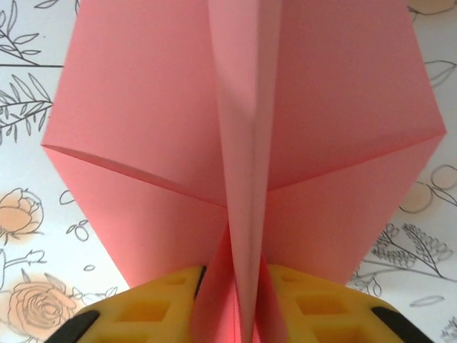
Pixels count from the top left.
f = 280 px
Only counting the approach direction, the salmon-pink paper plane seen at <335, 107> is forward of the fingertip plane by 0.6 inches.
The lateral shift required before the jaws line up with the salmon-pink paper plane seen at <335, 107> is 1.2 inches to the right.
In the gripper frame, the vertical correction needed to align with the salmon-pink paper plane seen at <335, 107> is 2.1 inches up.
